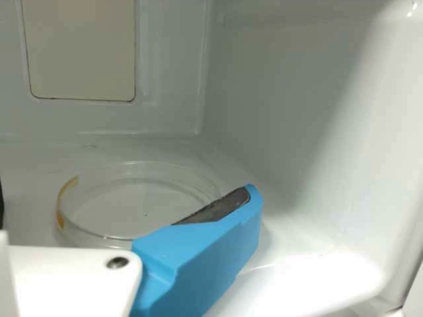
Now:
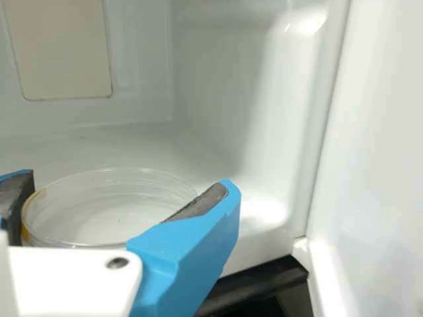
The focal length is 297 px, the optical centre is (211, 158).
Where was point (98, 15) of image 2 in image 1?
out of view
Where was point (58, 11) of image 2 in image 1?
out of view
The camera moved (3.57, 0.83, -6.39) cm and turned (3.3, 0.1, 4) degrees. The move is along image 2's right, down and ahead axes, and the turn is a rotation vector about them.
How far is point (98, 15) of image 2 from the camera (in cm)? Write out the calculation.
In image 1: out of view, so can't triangulate
Estimated depth ≈ 33.3 cm
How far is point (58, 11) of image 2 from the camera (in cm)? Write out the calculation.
In image 1: out of view, so can't triangulate
Estimated depth ≈ 32.2 cm
